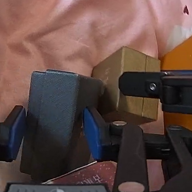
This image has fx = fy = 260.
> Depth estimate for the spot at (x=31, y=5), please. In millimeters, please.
approx. 226 millimetres
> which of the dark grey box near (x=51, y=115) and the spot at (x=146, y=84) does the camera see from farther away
the spot at (x=146, y=84)
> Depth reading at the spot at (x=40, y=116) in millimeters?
approx. 140 millimetres
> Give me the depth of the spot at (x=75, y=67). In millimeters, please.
approx. 236 millimetres
